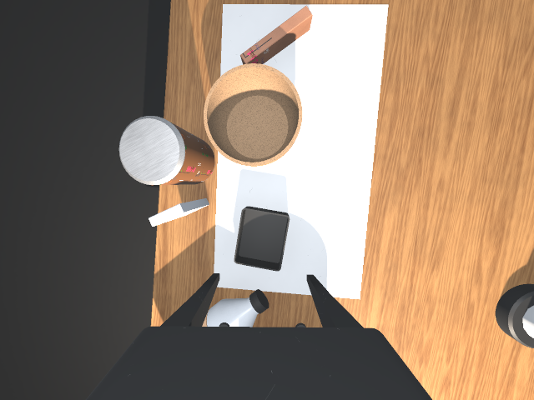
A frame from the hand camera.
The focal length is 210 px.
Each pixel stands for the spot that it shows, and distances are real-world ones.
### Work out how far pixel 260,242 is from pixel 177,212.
5.5 in

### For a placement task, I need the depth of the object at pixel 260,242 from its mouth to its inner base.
1.0 in

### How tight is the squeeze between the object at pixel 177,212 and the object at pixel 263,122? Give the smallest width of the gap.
2.9 in

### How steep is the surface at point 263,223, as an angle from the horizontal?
0 deg

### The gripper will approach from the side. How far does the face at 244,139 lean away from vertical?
90 deg

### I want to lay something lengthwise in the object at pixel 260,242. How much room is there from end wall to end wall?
3.2 in

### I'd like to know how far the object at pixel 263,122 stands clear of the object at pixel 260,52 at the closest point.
0.7 in

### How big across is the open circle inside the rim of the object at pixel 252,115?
4.6 in

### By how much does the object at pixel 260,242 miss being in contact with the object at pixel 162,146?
2.9 in

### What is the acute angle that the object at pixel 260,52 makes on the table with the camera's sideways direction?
33 deg

